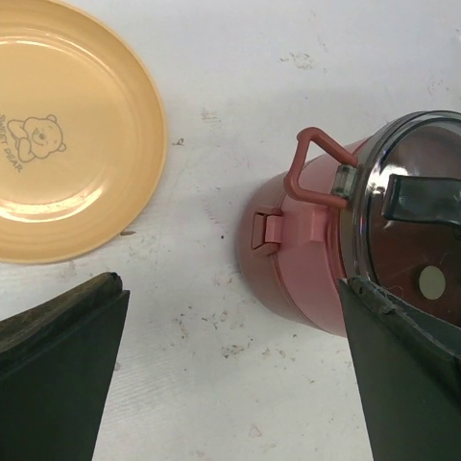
Suppose the photo fades out column by column, beginning on the right. Is the yellow plate at pixel 13,136 gone before the middle of the picture? Answer: no
Placing a thin print of this photo face down on a lightbox and looking down through the paper, which side would the yellow plate at pixel 13,136 appear on: right or left? Answer: right
Gust hitting the lid at pixel 415,256 on its centre-facing side: would it move left or right in the photo? Answer: right
